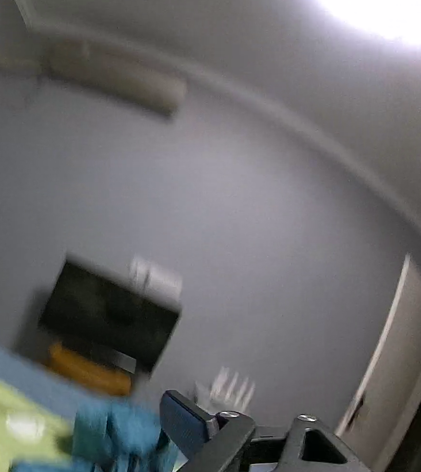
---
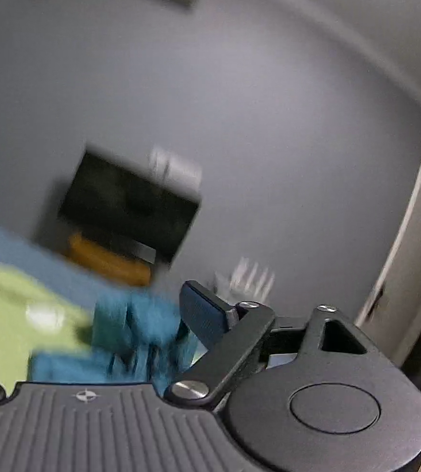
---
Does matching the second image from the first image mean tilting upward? no
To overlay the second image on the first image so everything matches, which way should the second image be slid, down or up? down
